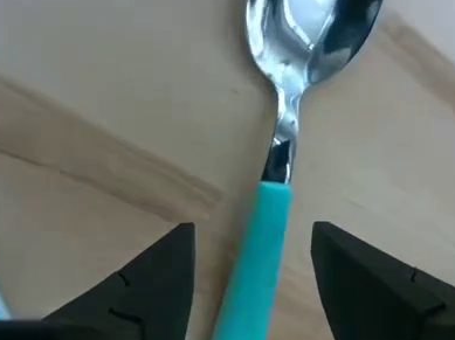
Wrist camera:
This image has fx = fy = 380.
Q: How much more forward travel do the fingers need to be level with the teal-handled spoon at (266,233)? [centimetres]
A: About 0.8 cm.
